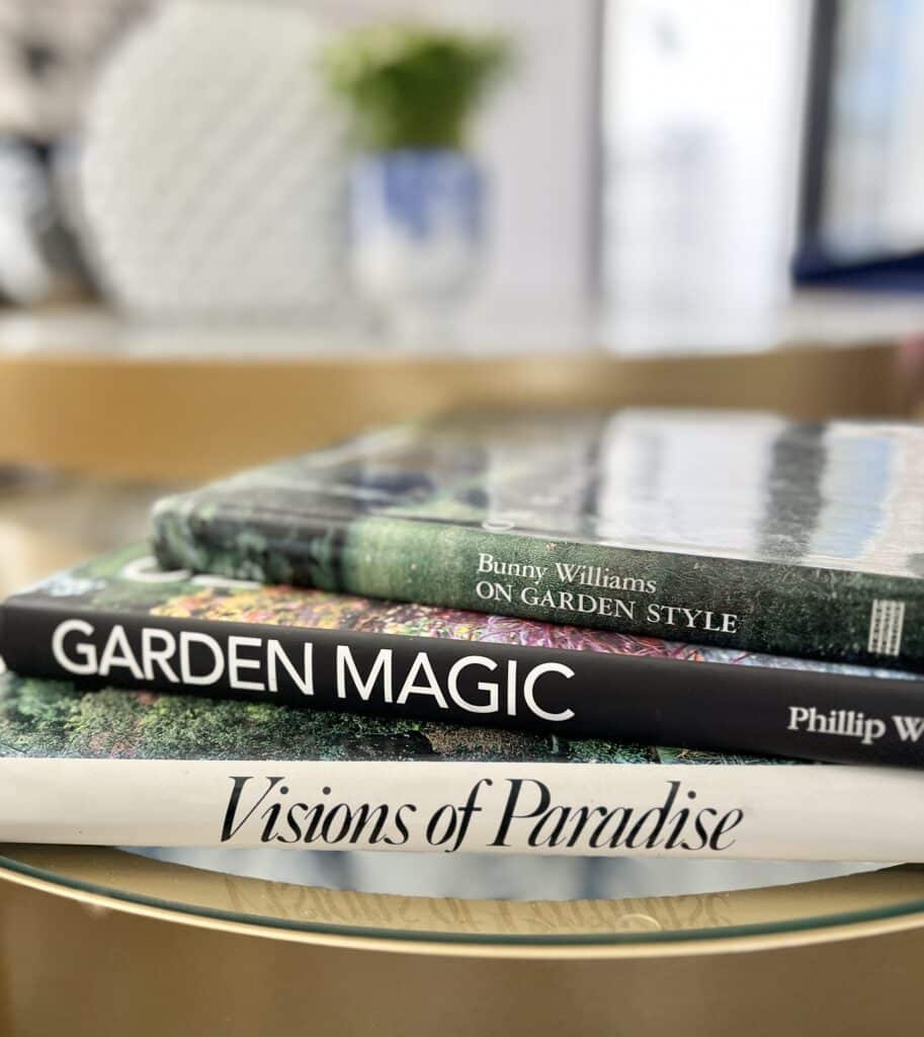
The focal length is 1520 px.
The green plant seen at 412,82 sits 4 ft from the camera.
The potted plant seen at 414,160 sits 4 ft from the camera.
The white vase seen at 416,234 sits 4 ft from the camera.
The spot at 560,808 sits 2 ft from the camera.
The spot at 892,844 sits 2 ft from the camera.
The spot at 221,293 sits 4 ft from the camera.
